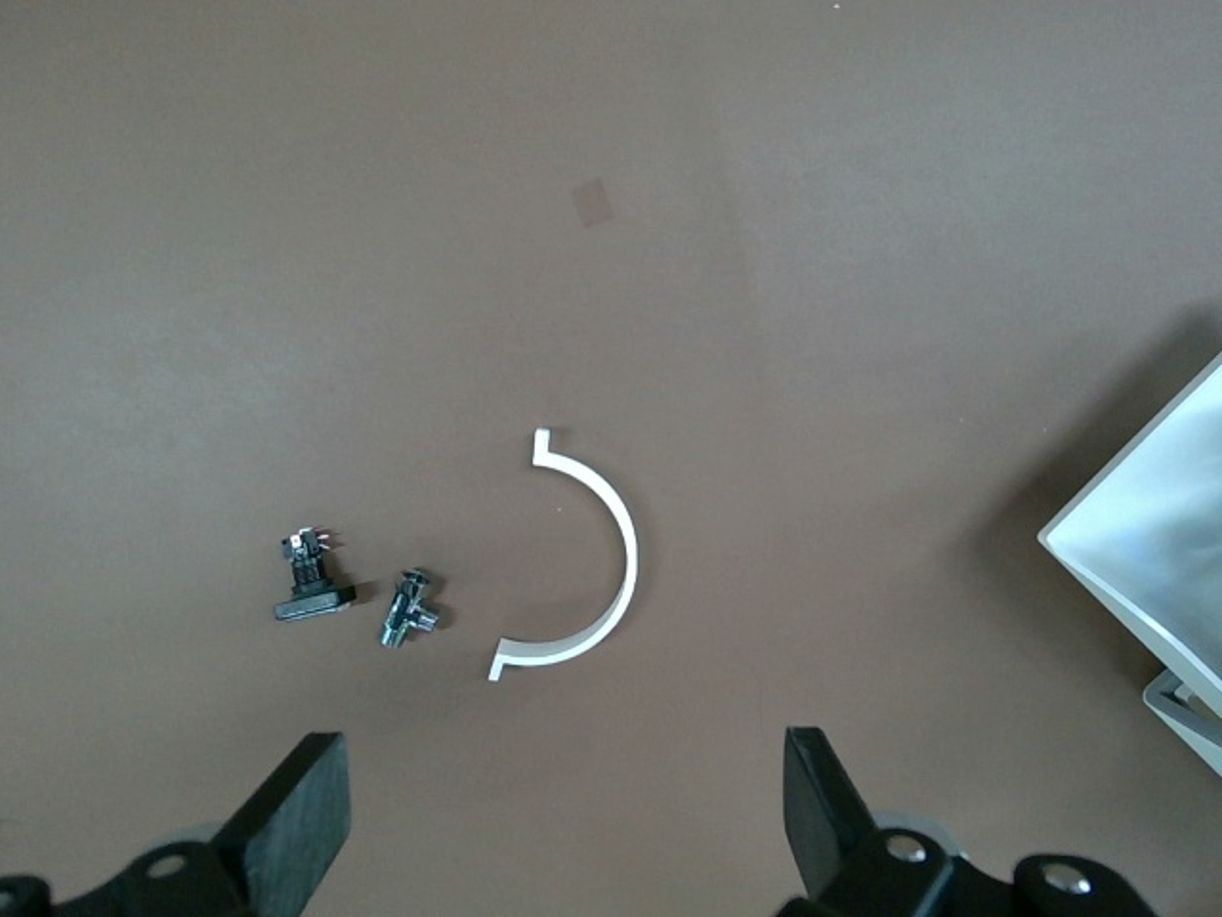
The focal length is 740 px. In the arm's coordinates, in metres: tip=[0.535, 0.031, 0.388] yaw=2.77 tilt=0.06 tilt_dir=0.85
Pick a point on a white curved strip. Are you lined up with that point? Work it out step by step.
White curved strip: pixel (510, 650)
Where the gripper would land: (614, 472)
Offset right in the image ≈ -0.082 m
Offset up in the image ≈ -0.135 m
Image right, in the arm's axes = (cos(yaw), sin(yaw)) = (cos(2.77), sin(2.77)) = (-0.932, 0.363)
Image up, in the arm's axes = (-sin(yaw), cos(yaw)) = (-0.363, -0.932)
Move = offset right * image right + offset up * image up = -0.082 * (-0.932, 0.363) + (-0.135) * (-0.363, -0.932) = (0.125, 0.096) m
Goal = tip + move = (0.535, 0.031) + (0.125, 0.096) = (0.660, 0.127) m
Length of the move = sqrt(0.125^2 + 0.096^2) = 0.158 m
Lined up (within 0.02 m)? 0.158 >= 0.02, so no
